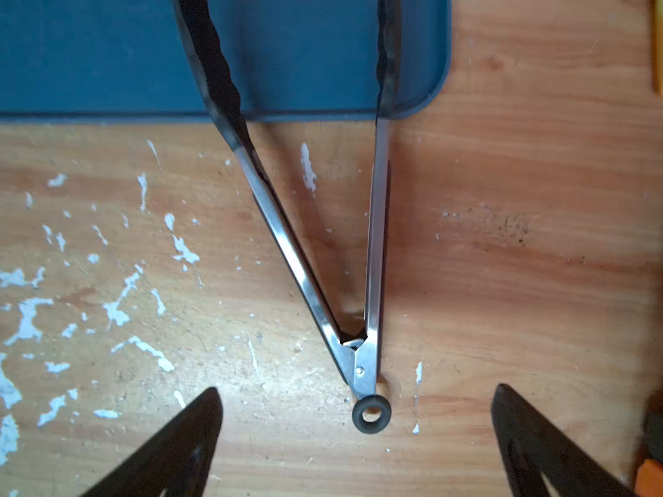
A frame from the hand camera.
Relative to the gripper, the blue tray near x=67, y=59 is on the left.
The gripper's remaining advance to be level with the blue tray near x=67, y=59 is 0.132 metres.
The vertical component of the blue tray near x=67, y=59's offset from the gripper axis, in the wrist image, is 0.105 metres up.
